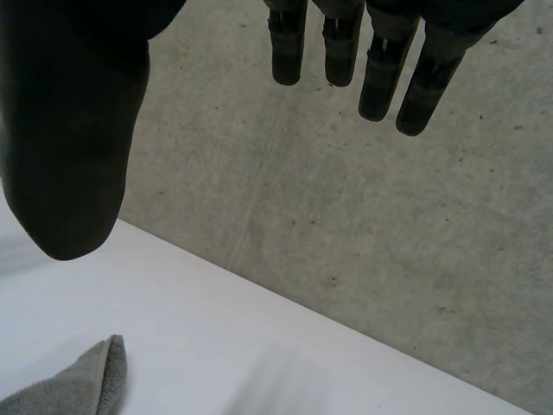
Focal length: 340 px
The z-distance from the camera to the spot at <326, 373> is 498 mm.
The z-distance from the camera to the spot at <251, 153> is 699 mm.
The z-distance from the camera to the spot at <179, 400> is 361 mm.
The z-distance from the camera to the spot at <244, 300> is 625 mm.
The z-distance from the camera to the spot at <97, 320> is 444 mm.
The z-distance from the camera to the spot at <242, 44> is 683 mm.
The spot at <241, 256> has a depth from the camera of 727 mm.
